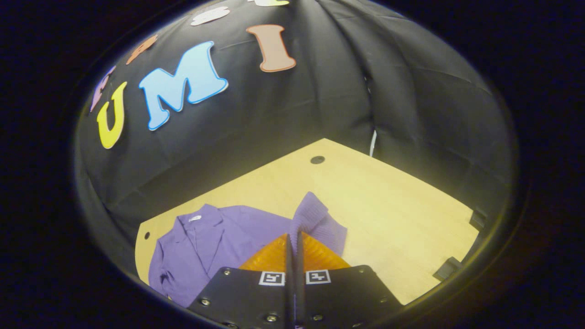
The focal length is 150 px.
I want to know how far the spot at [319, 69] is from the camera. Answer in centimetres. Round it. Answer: 47 cm.
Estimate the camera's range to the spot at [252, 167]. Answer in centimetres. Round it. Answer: 57 cm.
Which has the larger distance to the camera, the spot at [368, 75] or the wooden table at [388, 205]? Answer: The spot at [368, 75].
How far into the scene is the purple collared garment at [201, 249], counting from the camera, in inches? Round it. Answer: 11 in.
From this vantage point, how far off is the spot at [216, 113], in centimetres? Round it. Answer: 42 cm.
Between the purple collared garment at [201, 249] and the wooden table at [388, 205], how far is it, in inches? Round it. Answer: 20 in.
